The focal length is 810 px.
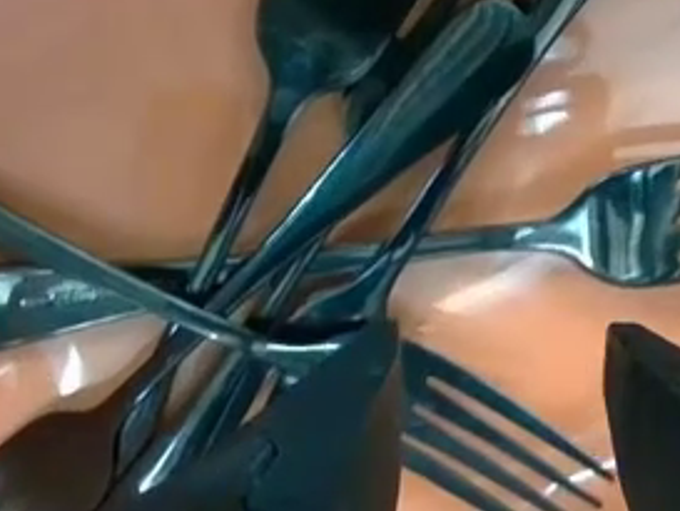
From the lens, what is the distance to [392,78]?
15.4 centimetres

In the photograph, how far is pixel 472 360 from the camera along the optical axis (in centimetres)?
17.2

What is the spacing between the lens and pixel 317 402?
0.264 feet

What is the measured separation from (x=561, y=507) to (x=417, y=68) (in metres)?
0.106

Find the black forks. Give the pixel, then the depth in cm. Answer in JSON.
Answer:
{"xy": [374, 133], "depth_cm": 15.5}

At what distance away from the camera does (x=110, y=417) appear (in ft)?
0.580

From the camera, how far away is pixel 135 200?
0.166 meters

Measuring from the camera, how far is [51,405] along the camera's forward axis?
17.8cm

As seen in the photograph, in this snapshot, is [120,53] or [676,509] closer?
[676,509]

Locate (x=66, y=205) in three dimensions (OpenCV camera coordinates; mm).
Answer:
(-54, -10, 167)

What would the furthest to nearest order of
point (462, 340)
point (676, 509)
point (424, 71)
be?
point (462, 340) > point (424, 71) > point (676, 509)

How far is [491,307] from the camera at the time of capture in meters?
0.169

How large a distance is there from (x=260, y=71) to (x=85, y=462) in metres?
0.090

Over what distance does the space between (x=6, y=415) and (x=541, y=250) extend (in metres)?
0.117

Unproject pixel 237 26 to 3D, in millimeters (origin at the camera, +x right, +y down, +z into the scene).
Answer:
(-19, -44, 155)

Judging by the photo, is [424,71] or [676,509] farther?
[424,71]

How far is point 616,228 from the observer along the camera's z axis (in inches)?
6.07

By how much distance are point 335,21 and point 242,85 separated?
0.074 feet
